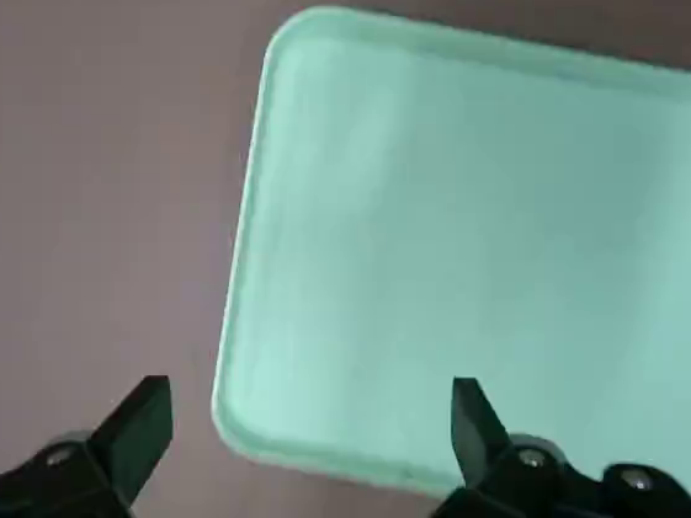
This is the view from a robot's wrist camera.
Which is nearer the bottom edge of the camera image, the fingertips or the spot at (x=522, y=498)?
The spot at (x=522, y=498) is closer to the bottom edge than the fingertips.
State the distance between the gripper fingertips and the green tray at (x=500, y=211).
It measures 16.8cm.
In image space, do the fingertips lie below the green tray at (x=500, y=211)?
Yes.
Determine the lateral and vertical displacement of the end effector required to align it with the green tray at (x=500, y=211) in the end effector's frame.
Go 9.9cm right and 4.6cm up.
